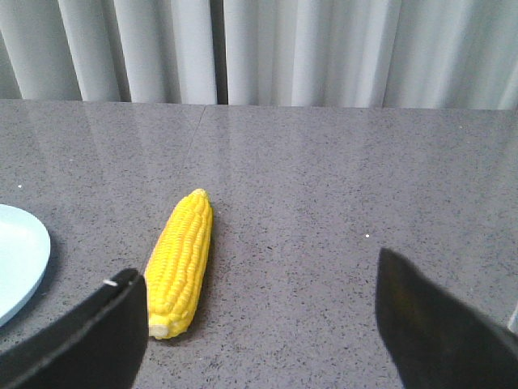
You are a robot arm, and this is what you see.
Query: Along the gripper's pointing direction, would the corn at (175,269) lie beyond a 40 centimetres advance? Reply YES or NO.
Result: NO
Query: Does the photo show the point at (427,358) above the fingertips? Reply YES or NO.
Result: NO.
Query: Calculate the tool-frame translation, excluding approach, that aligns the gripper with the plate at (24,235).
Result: Move 24.3 centimetres to the left and 12.2 centimetres down.
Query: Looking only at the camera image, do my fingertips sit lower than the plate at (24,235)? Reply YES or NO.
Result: YES.
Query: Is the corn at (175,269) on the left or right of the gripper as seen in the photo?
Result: Hmm, left.
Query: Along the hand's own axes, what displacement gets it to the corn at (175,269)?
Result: The TCP reaches the corn at (175,269) after a tool-frame translation of 7.0 centimetres to the left, 10.7 centimetres down and 18.1 centimetres forward.
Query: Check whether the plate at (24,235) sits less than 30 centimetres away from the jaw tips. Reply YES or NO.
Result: NO
